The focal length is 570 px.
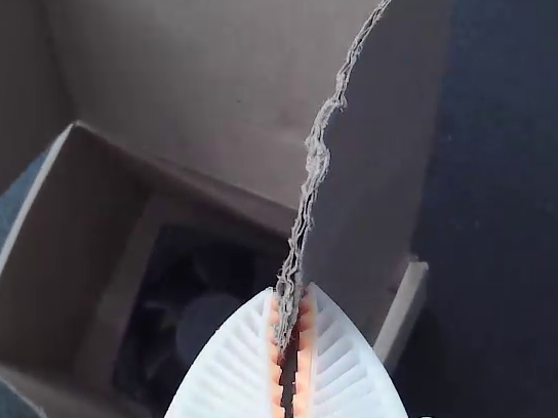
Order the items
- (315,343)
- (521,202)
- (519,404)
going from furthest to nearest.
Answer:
1. (521,202)
2. (519,404)
3. (315,343)

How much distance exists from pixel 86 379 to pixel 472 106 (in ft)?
0.890

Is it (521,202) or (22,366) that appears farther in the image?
(521,202)

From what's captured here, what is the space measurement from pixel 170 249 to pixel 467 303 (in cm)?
15.7

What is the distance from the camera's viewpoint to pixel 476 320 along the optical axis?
0.266 m

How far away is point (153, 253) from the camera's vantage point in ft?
0.980

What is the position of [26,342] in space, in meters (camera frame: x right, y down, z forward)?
(-0.129, 0.068, 0.255)

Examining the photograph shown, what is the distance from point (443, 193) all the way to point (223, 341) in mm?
200

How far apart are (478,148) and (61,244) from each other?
22.7cm

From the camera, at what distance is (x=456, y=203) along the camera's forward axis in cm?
28.8

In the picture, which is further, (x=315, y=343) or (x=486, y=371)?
(x=486, y=371)

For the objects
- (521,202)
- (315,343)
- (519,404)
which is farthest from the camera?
(521,202)

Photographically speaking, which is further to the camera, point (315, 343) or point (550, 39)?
point (550, 39)

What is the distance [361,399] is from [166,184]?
205 millimetres

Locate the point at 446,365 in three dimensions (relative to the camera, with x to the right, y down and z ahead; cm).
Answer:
(8.3, 7.8, 26.1)

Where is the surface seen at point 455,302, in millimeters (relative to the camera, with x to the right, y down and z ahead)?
(89, 47, 271)

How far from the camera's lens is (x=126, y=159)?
10.92 inches

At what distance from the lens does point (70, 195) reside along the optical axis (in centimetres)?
25.8

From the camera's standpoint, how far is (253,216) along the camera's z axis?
10.45 inches

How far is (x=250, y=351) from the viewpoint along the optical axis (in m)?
0.120

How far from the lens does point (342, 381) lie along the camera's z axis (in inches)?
4.36

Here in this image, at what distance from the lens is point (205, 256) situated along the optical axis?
29.0 cm

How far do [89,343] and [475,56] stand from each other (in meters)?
0.285
